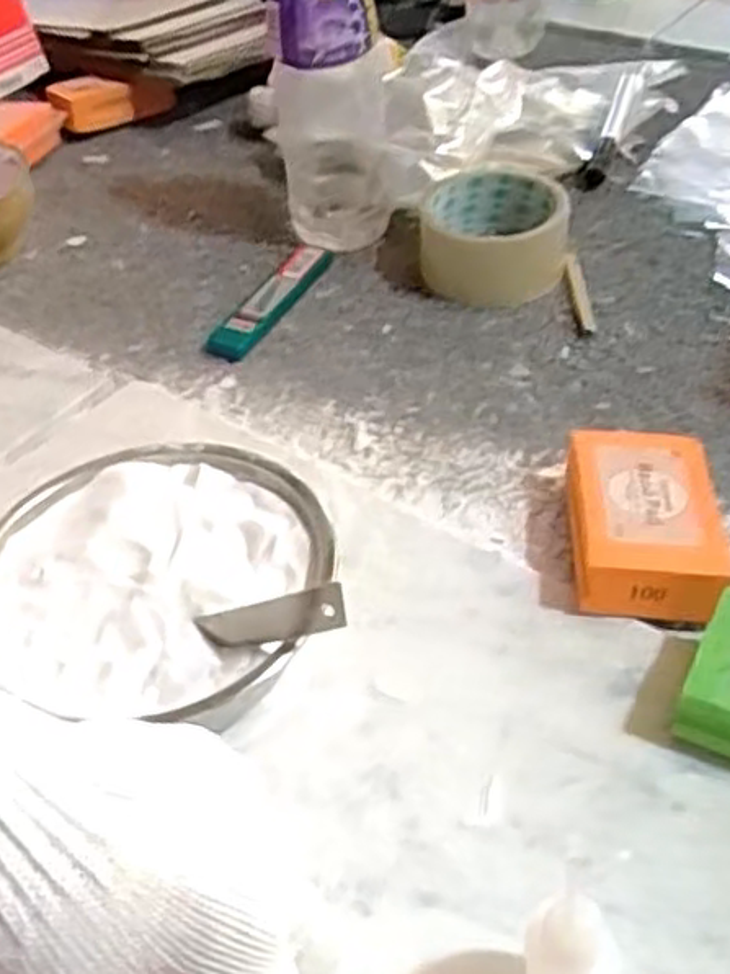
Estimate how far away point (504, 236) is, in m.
0.626
